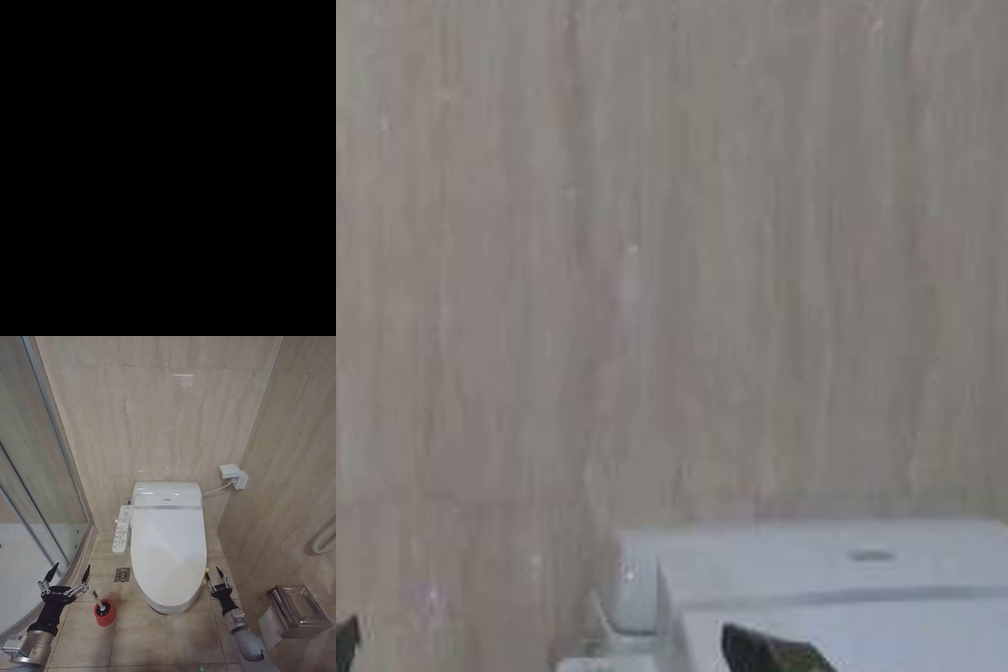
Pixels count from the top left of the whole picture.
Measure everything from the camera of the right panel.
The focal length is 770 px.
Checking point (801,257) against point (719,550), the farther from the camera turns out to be point (801,257).
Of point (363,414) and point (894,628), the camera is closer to point (894,628).
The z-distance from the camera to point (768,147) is 970 mm.
